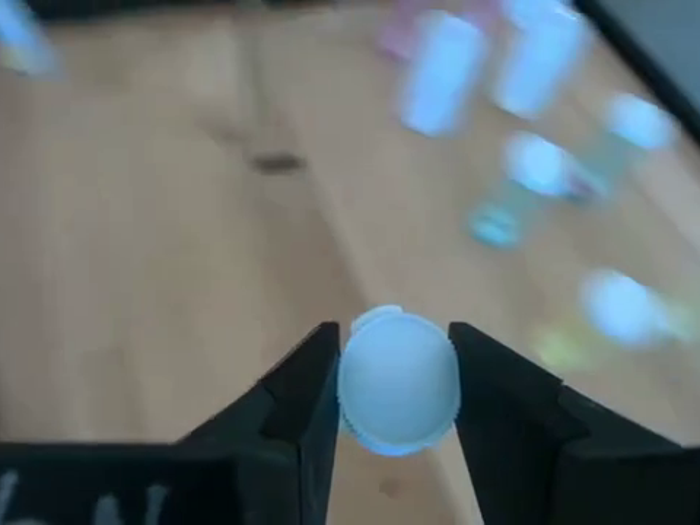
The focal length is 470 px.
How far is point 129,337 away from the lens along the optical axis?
359 mm

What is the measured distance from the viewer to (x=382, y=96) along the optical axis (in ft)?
0.991

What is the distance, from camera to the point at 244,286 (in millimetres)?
388

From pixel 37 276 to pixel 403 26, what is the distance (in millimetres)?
331

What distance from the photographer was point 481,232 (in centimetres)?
25.7

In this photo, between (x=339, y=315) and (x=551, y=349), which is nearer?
(x=551, y=349)

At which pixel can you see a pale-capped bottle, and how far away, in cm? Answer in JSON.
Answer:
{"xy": [395, 382], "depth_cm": 9.4}

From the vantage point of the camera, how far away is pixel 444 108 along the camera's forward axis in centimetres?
27.5

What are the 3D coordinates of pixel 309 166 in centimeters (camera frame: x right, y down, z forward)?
(-2.3, -5.4, 27.0)

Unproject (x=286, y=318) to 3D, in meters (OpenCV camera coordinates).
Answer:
(-0.050, 0.045, 0.379)

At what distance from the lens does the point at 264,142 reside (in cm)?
45.9

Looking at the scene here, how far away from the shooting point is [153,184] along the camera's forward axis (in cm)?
42.3

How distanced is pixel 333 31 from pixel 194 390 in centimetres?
27.2

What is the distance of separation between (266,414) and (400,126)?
0.255m

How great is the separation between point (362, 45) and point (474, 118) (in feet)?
0.302

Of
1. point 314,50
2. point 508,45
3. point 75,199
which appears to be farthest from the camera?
point 75,199

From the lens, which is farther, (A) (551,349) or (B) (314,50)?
(B) (314,50)

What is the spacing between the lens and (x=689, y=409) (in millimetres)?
227
